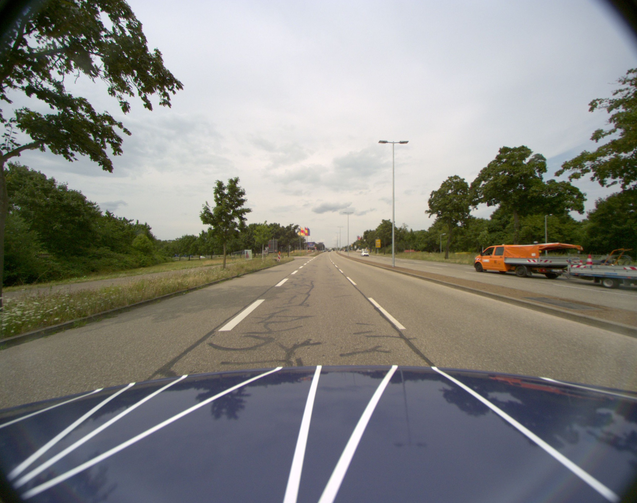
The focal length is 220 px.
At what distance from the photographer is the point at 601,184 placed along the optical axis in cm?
1396

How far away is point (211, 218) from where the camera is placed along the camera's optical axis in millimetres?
16052

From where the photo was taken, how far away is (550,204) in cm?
1949

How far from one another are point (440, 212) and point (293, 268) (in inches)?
884

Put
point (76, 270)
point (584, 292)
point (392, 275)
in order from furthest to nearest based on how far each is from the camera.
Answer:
point (76, 270)
point (392, 275)
point (584, 292)

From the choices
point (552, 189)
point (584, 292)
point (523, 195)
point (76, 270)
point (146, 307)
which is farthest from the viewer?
point (76, 270)

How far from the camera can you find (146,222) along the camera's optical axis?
57.2 metres

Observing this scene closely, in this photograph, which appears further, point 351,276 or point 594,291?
point 351,276

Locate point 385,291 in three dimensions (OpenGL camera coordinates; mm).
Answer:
(2626, -1493, -8982)

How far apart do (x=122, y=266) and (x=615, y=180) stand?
54091 millimetres

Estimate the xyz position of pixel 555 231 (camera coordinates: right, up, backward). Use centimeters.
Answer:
(4259, 404, -4036)

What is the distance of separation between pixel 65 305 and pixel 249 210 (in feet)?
40.4

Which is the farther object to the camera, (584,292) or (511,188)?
(511,188)

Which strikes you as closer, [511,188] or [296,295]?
[296,295]

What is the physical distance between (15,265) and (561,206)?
141ft

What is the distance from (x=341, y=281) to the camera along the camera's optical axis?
12.3 meters

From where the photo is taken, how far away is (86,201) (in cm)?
2524

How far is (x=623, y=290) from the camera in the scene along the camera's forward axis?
361 inches

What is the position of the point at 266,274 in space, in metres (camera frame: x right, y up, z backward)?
(-4.09, -1.60, -17.06)

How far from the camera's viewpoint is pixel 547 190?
19.1 metres

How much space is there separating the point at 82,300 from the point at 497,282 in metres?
16.4

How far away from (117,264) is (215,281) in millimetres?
32024

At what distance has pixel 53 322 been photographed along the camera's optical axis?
5157 millimetres
